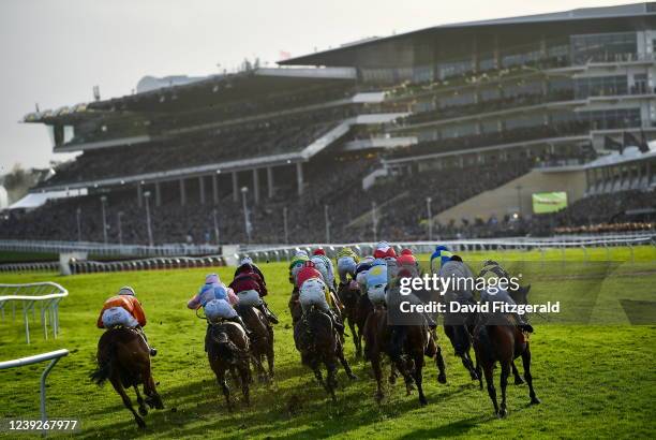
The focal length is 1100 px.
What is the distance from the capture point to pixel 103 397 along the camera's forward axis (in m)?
15.9

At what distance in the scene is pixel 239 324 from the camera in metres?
14.7

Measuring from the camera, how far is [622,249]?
117ft

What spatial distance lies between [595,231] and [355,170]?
32.4 meters

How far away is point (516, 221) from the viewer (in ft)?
169

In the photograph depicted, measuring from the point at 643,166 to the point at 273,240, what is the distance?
22594mm

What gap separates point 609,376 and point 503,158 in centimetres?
5060

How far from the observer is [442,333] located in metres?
19.5

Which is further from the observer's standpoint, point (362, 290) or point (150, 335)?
point (150, 335)

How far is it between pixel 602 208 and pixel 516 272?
35223 mm

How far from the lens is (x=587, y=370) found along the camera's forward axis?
47.9 ft

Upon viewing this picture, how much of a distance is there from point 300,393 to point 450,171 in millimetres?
51929

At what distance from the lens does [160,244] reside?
72688 millimetres

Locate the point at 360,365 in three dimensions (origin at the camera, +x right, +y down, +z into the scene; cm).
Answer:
(50, 223, 1680)

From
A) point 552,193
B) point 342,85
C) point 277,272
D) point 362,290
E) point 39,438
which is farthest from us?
point 342,85

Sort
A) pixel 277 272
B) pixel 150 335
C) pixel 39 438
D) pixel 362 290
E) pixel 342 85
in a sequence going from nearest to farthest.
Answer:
pixel 39 438 → pixel 362 290 → pixel 150 335 → pixel 277 272 → pixel 342 85

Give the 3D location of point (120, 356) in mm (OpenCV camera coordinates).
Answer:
(-2601, 1714, 13750)

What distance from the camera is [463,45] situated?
222 ft

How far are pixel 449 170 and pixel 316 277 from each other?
51.7 m

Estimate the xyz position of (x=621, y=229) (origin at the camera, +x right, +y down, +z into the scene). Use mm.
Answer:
(10971, 341, 41031)

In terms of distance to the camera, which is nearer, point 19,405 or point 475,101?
point 19,405

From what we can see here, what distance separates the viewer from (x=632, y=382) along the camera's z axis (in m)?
13.6

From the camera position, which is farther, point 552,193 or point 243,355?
point 552,193
